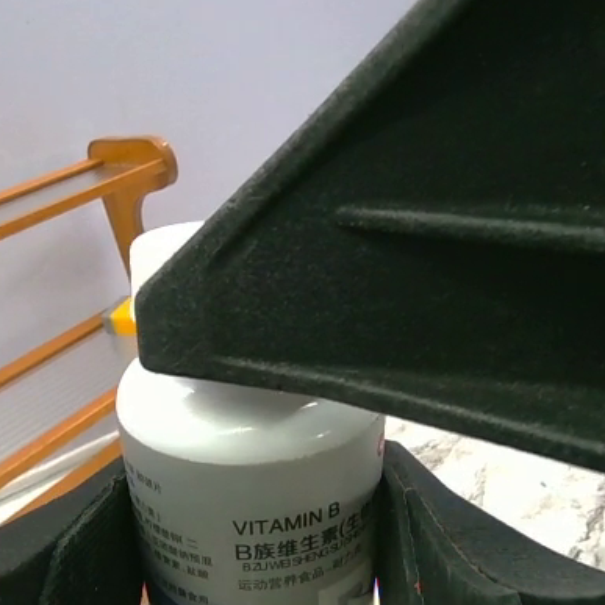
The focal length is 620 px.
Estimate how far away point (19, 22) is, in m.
0.494
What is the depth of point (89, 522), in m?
0.094
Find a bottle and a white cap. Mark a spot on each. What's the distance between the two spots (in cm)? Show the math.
Bottle: pixel (252, 480), depth: about 9.7 cm
White cap: pixel (158, 244), depth: about 10.0 cm
Gap across the image: about 4.1 cm
Depth gap = 10.0 - 9.7 = 0.3 cm
Straight-line distance = sqrt(gap across the image^2 + depth gap^2) = sqrt(4.1^2 + 0.3^2) = 4.1 cm
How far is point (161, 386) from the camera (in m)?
0.106
